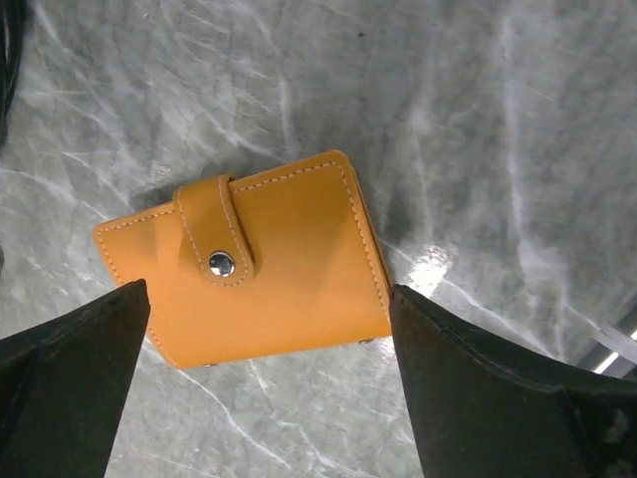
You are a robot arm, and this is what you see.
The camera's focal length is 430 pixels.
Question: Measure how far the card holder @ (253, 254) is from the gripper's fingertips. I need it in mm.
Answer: I estimate 15 mm.

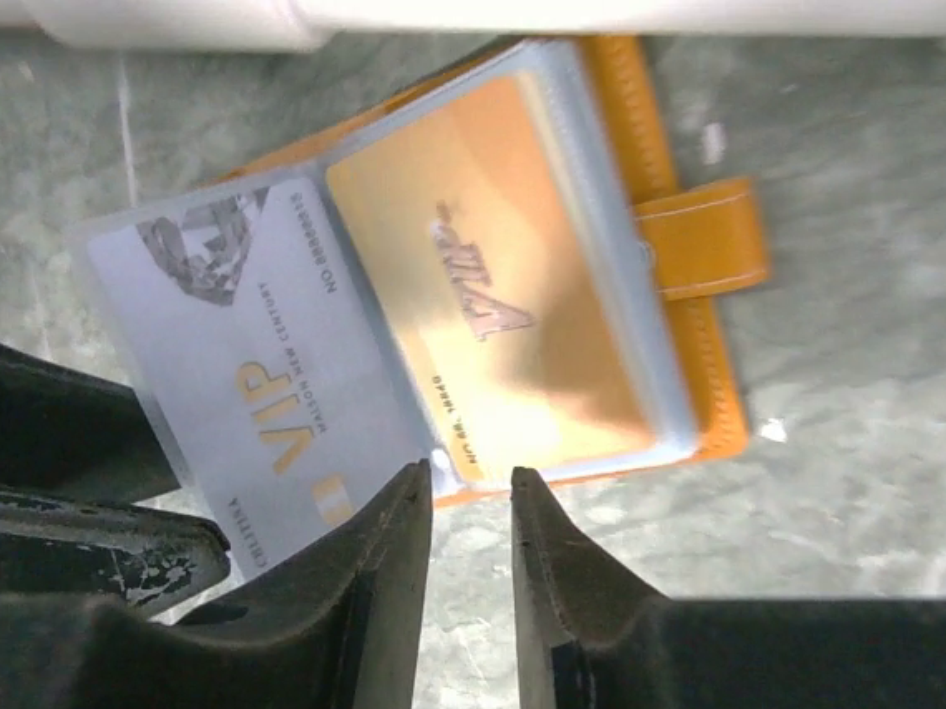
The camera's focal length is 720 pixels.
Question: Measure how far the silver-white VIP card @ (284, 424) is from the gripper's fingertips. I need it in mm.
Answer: I estimate 46 mm.

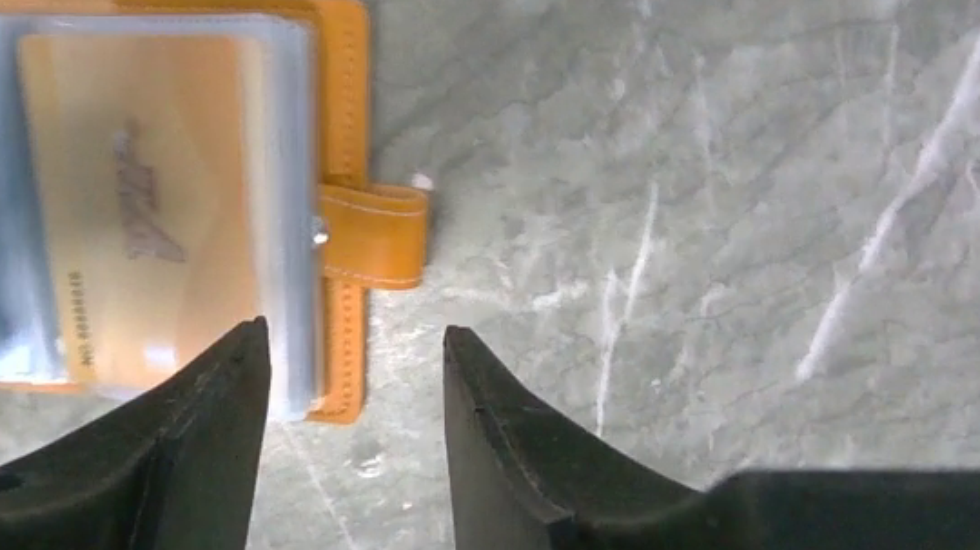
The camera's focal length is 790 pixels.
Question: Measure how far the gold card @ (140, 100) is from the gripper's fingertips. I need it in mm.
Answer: I estimate 72 mm.

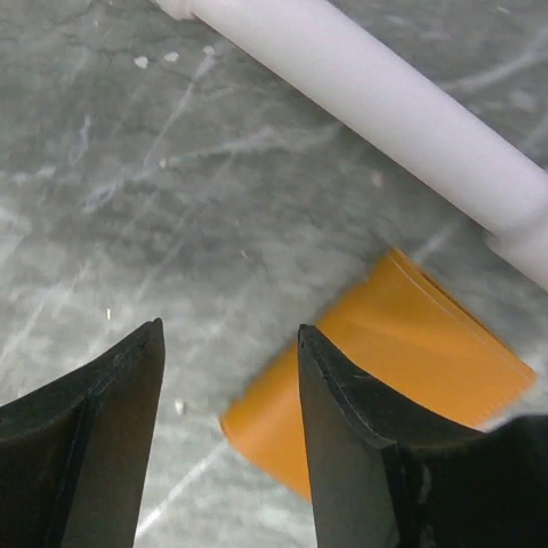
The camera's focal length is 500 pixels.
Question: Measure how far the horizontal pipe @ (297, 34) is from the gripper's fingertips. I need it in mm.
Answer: I estimate 89 mm.

